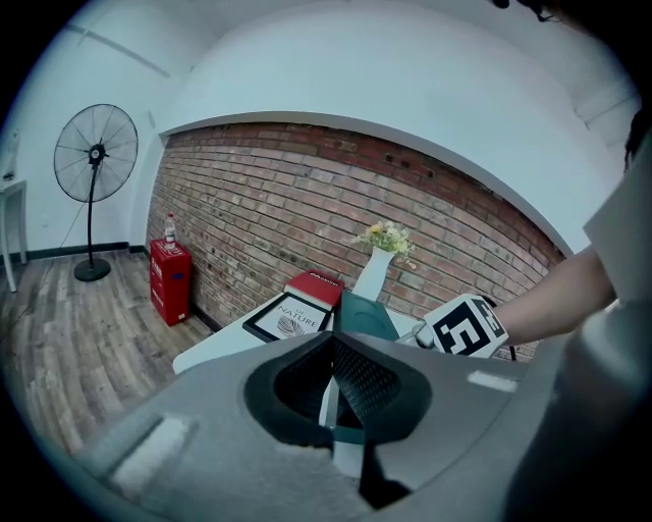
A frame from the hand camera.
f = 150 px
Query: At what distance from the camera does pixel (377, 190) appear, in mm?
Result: Roughly 614 mm.
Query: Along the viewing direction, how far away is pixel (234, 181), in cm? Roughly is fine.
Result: Around 78 cm.
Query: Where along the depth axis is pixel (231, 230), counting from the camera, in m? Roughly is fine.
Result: Looks like 0.81 m.
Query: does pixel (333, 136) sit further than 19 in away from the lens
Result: yes
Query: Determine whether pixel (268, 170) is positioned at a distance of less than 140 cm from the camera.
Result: yes
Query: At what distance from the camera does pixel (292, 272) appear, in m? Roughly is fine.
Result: 0.74 m.
